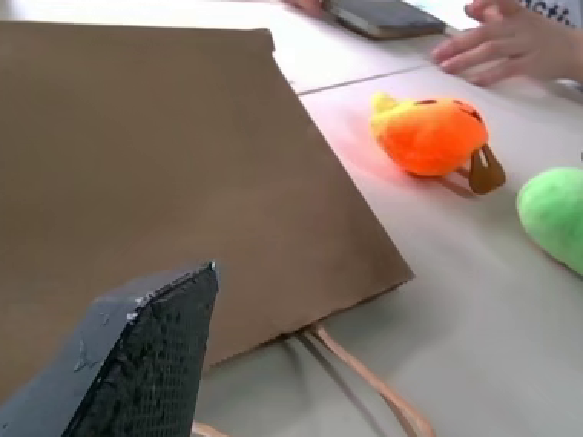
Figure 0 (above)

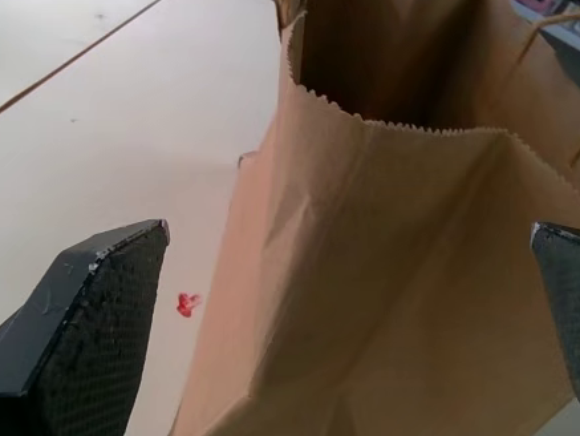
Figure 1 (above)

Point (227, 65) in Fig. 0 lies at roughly 30.0 cm from the camera.
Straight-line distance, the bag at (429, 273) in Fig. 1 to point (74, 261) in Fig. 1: 8.4 cm.
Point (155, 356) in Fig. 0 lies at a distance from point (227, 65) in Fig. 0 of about 24.0 cm.
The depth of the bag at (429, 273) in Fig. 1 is 12.9 cm.
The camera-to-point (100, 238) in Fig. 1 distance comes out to 8.6 cm.
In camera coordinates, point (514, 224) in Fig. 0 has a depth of 38.8 cm.
